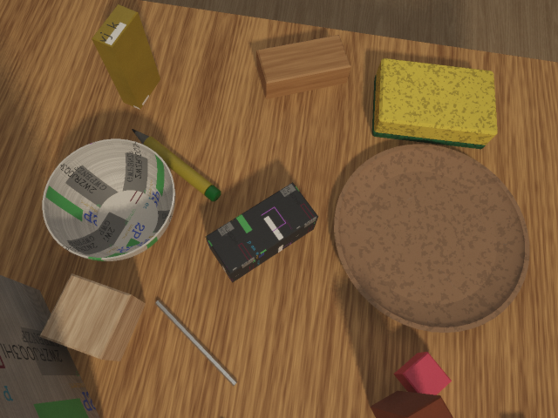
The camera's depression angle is 70 deg.
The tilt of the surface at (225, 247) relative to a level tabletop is 0 deg.
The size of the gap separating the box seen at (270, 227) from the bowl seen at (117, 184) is 1.0 in.
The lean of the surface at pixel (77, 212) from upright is 30 deg.
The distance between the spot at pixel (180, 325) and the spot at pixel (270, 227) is 3.6 in.
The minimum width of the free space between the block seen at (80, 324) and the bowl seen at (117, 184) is 0.4 in.
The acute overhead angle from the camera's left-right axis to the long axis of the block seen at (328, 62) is 15 deg.
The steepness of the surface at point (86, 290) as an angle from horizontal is 0 deg.
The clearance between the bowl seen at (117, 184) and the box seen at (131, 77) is 2.0 in.
